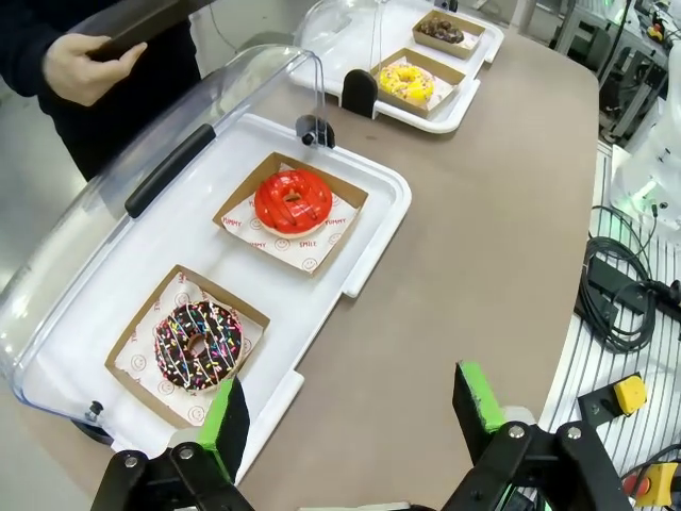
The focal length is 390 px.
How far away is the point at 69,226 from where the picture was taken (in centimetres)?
26.1

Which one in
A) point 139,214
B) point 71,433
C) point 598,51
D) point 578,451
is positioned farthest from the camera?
point 598,51

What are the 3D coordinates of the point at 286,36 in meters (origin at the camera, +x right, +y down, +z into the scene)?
(-0.252, -1.057, 1.594)

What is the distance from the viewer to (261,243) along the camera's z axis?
44.8 centimetres

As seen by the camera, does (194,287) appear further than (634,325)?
No

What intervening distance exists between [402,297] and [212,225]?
0.816ft

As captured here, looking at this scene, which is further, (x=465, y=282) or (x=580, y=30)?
(x=580, y=30)

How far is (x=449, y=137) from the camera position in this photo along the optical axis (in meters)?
0.562

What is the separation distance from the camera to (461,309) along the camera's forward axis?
429mm

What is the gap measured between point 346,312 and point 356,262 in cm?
5.6

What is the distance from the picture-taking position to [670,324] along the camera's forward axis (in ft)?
1.887

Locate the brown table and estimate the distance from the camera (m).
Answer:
(479,245), 0.471 m

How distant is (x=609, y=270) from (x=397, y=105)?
502 mm

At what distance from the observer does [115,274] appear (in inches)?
16.87

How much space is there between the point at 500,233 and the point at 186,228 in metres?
0.409

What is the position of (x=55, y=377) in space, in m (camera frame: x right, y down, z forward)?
(-0.329, 0.135, 0.345)

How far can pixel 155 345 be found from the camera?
363 mm

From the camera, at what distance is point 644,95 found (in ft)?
4.948
